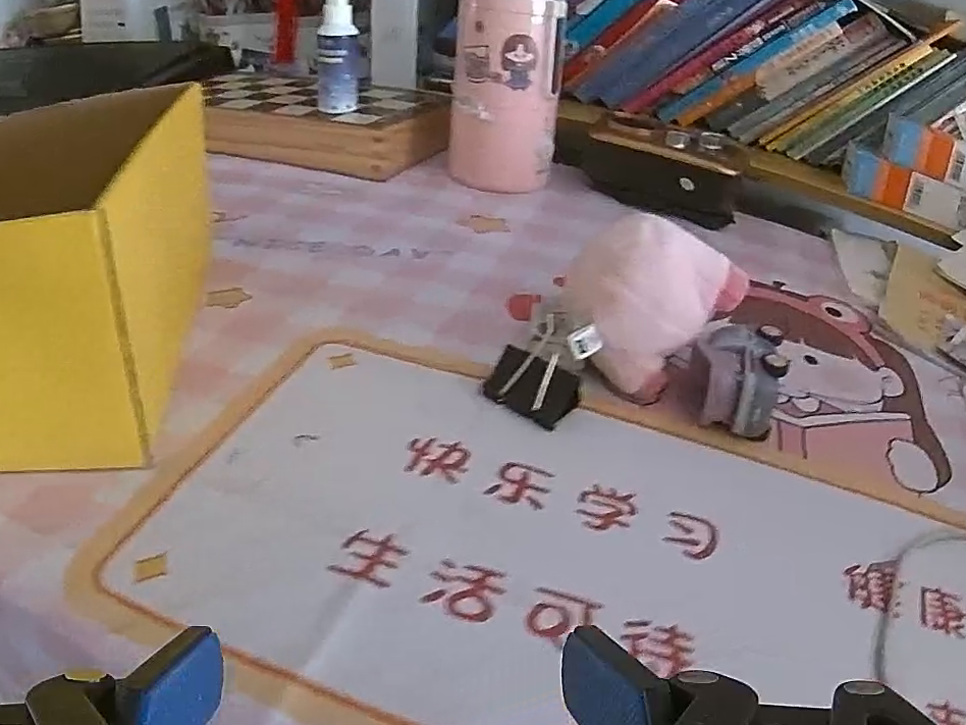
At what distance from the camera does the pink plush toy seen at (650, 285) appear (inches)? Depth: 12.9 inches.
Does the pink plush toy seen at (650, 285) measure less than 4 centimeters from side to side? No.
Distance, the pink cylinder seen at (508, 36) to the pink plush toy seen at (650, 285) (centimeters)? Best guess: 29.5 centimeters.
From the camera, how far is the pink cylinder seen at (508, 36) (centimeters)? The depth is 50.2 centimeters.
